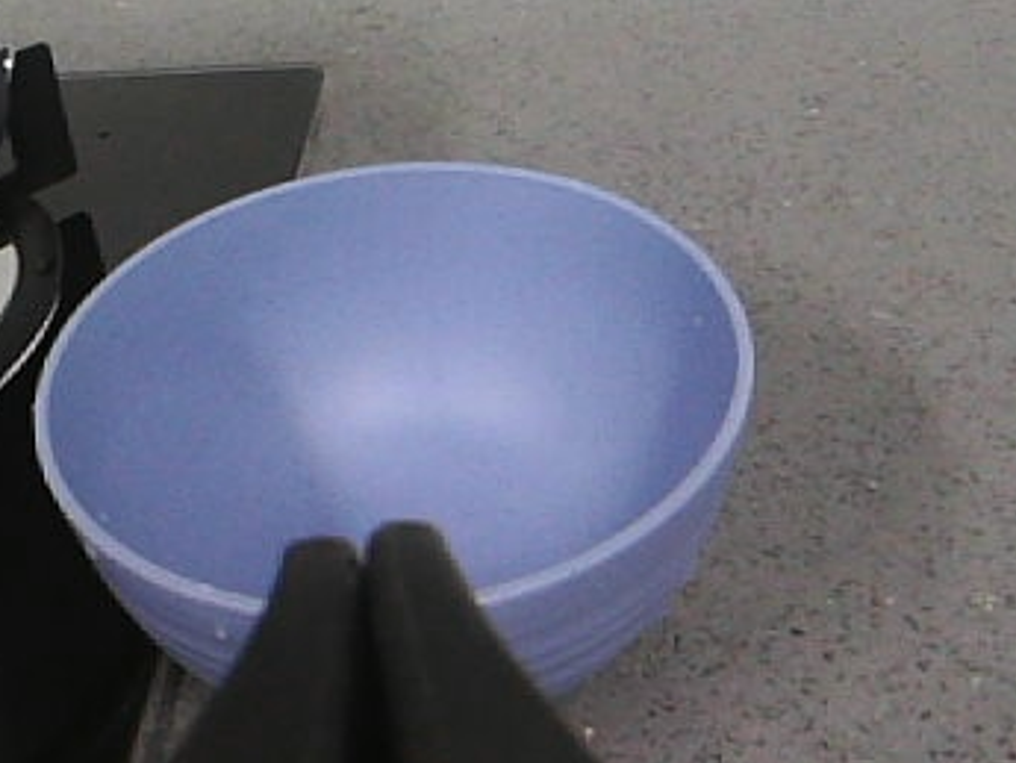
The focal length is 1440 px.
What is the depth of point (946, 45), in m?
0.542
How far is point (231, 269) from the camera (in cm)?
35.9
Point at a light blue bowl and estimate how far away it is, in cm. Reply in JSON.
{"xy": [484, 352], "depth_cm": 38.9}
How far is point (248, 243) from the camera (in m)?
0.361
